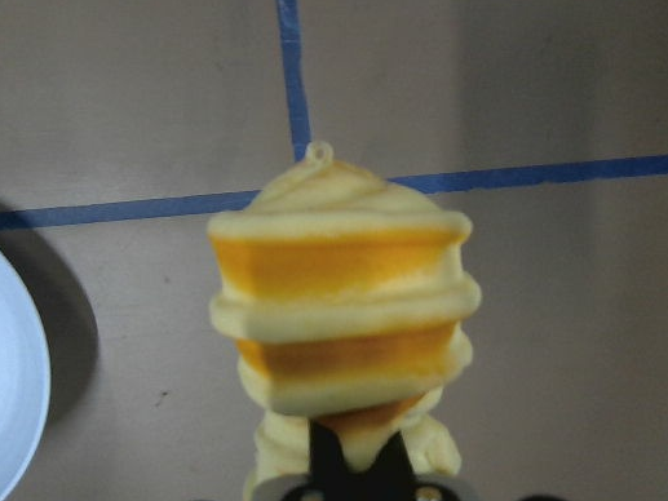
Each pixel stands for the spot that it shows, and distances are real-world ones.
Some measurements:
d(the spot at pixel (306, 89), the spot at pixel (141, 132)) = 8.8 centimetres
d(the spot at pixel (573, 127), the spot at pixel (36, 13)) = 27.1 centimetres
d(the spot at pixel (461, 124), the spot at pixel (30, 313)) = 24.3 centimetres
